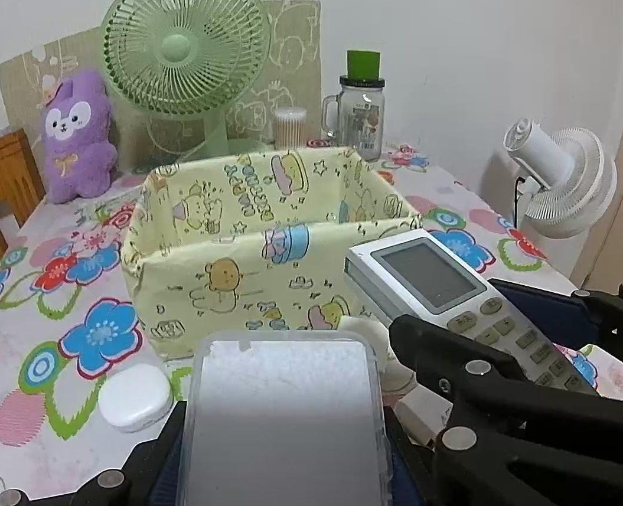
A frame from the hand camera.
Question: How far away from the viewer does the small white oval case seen at (134,397) sit (centimetres)? Reply in plain English.
Answer: That's 20.5 cm.

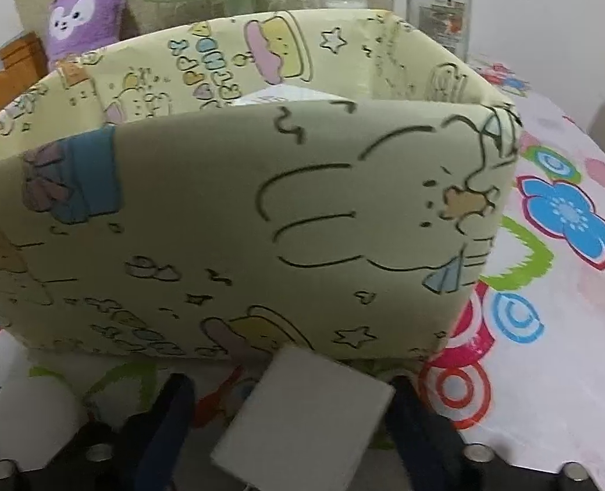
Question: How far away from the viewer does the white plug adapter seen at (296,444) sit (centimetres)? Reply in plain English.
Answer: That's 8.6 cm.

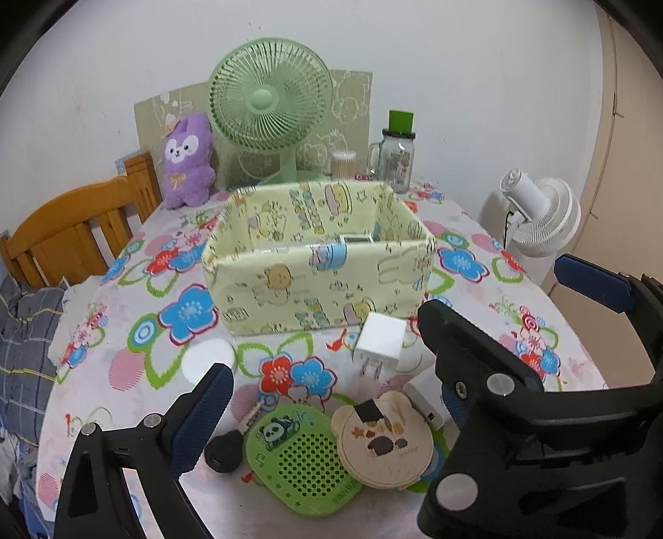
Question: How far away from the viewer does the black key fob seen at (223,454) sit (centimetres)? Reply in plain English.
Answer: That's 14.8 cm.

